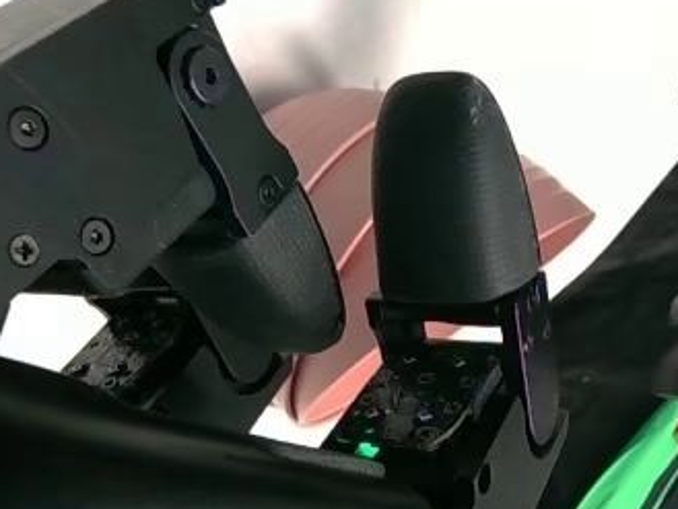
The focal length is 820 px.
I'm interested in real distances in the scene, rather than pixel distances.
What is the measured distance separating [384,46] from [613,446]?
700 mm

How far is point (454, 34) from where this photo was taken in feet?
1.246

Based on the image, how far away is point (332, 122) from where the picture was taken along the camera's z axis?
0.283 m

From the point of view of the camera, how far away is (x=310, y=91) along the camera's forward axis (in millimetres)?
322

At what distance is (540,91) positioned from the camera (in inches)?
18.86

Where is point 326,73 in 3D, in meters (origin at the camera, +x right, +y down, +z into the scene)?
(-0.004, -0.070, 0.324)

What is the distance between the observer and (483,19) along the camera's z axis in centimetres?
39.3

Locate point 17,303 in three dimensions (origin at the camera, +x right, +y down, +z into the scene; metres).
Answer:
(-0.100, 0.016, 0.271)

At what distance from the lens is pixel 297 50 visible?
307 millimetres

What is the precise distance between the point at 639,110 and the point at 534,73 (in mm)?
202

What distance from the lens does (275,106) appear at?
0.311 meters

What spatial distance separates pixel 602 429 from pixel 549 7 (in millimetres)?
611

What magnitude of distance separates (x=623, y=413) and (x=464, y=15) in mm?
662

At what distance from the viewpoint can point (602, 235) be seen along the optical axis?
699 mm

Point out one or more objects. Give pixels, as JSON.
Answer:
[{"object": "pink bowl", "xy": [332, 159]}]
